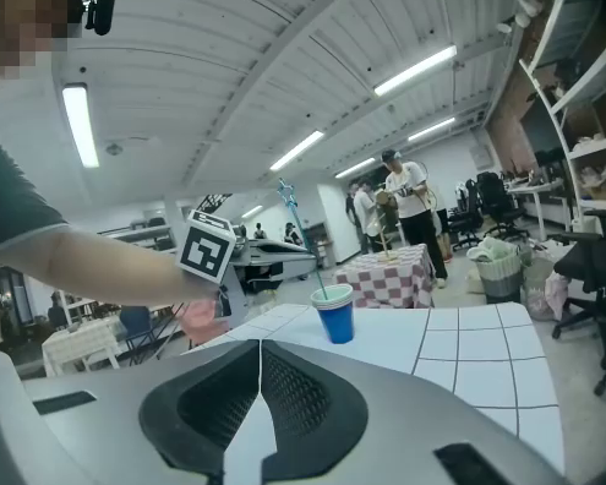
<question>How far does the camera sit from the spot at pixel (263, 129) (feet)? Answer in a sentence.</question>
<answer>Along the camera's viewing axis, the spot at pixel (263, 129) is 9.3ft out.</answer>
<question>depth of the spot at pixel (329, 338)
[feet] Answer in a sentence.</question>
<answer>Seen from the camera, the spot at pixel (329, 338) lies at a depth of 1.0ft.</answer>
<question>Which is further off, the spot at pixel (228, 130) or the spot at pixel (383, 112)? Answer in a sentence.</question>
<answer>Checking the spot at pixel (228, 130) against the spot at pixel (383, 112), the farther from the camera turns out to be the spot at pixel (383, 112).</answer>
